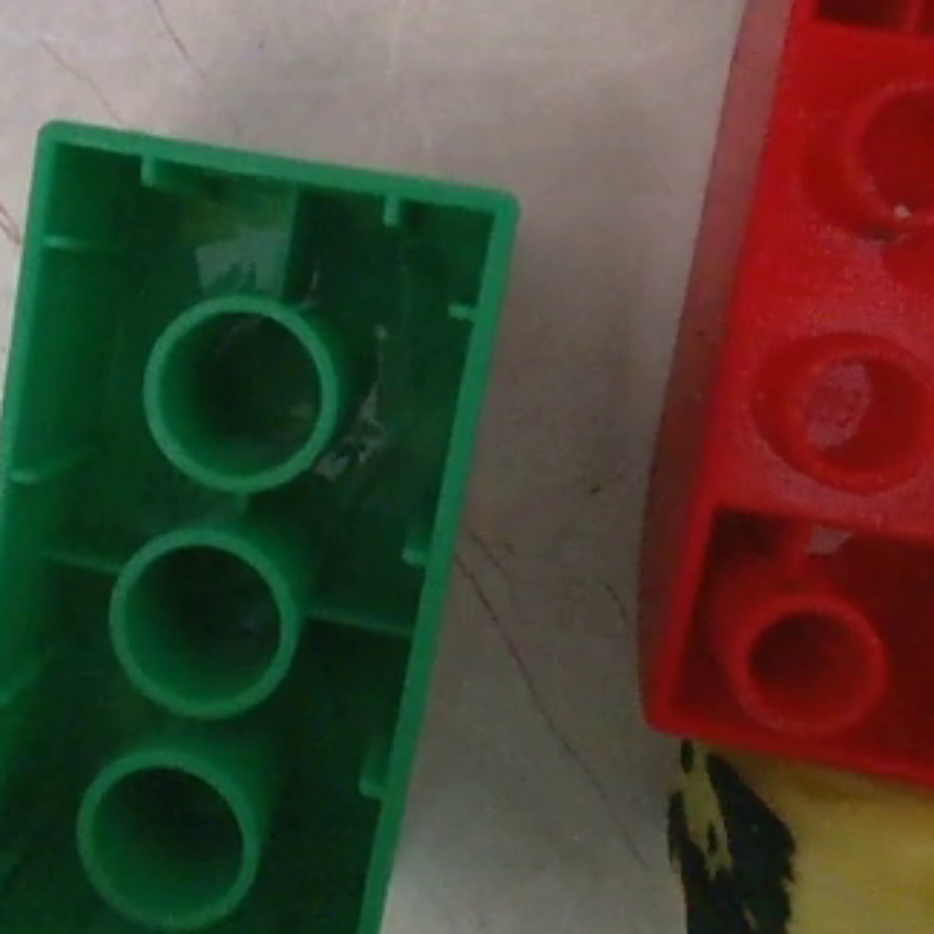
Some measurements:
The green brick located at <228, 619> is how far from the camera?
a) 1 cm
b) 4 cm
c) 9 cm
d) 2 cm
Answer: c)
Would the tool's pointing direction hit within 3 cm of the green brick located at <228, 619>?
a) Yes
b) No
Answer: a)
